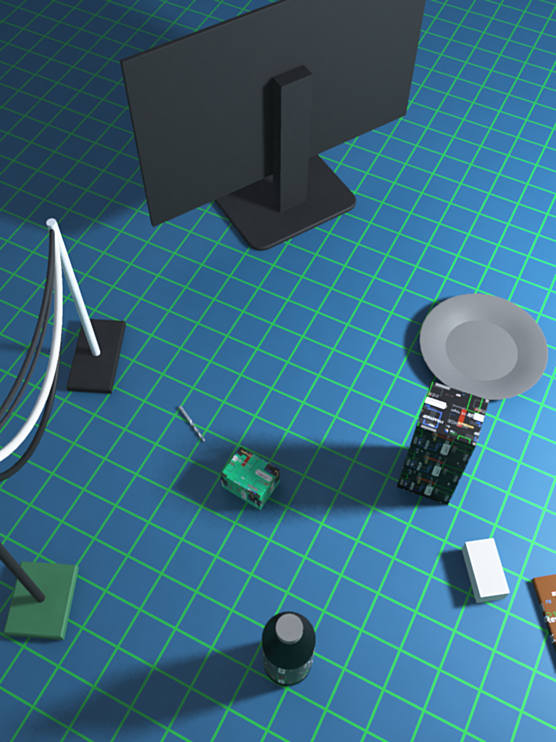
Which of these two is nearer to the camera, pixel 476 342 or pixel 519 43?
pixel 476 342

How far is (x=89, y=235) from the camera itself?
1412mm

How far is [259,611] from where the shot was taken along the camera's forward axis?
1071 millimetres

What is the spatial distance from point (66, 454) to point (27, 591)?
0.684ft

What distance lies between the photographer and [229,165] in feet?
4.282

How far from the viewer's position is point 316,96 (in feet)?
4.245

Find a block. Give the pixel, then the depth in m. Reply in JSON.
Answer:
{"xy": [485, 570], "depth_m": 1.073}

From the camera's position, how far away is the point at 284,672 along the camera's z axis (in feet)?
3.114

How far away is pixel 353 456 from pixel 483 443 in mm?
196

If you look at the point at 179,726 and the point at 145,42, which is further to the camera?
the point at 145,42

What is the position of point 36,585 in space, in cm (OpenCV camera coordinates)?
(-32.0, 28.4, 107.3)

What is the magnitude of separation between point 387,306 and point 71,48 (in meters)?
0.898

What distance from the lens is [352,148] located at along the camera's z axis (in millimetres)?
1528

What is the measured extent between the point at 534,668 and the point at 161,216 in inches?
33.82

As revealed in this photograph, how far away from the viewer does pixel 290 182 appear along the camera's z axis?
1380mm

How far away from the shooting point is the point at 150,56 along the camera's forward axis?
3.490ft

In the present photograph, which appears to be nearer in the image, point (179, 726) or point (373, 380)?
point (179, 726)

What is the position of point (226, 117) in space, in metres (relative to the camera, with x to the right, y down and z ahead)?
(-0.077, -0.383, 1.221)
